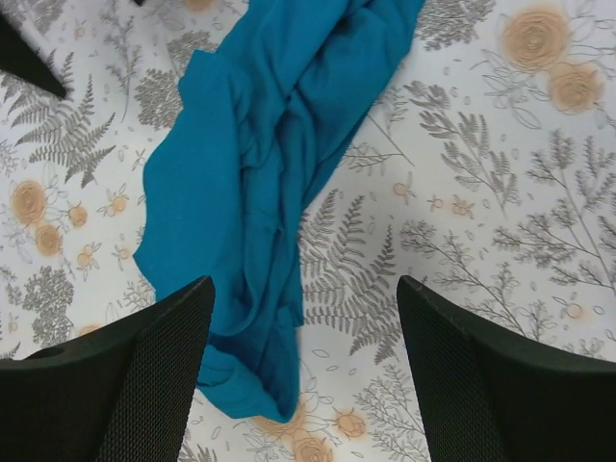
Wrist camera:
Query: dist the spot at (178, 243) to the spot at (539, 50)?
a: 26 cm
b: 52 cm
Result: a: 26 cm
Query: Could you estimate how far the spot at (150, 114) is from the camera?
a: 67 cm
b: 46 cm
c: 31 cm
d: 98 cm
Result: c: 31 cm
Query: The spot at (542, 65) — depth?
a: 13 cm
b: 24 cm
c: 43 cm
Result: b: 24 cm
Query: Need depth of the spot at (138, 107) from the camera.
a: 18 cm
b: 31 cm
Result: b: 31 cm
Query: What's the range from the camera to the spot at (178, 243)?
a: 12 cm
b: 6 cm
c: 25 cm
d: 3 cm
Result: c: 25 cm
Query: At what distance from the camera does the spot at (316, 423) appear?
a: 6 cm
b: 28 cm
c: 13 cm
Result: b: 28 cm
